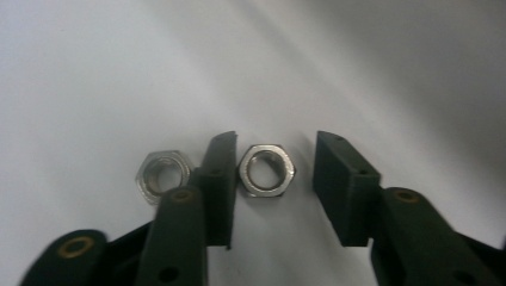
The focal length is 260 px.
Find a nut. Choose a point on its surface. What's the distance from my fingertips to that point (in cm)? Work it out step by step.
Where the fingertips would meet: at (273, 157), depth ≈ 11.2 cm
Nut: at (271, 153), depth ≈ 10.1 cm
Ahead = object depth − fingertip depth = 10.1 − 11.2 = -1.1 cm
Right of the fingertips ≈ -0.1 cm
Down from the fingertips ≈ -0.3 cm
Total distance = √(ahead² + right² + down²) = √((-1.1)² + (-0.1)² + (-0.3)²) = 1.1 cm
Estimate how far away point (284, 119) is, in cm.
11.7
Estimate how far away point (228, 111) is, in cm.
11.9
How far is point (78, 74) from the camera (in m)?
0.123
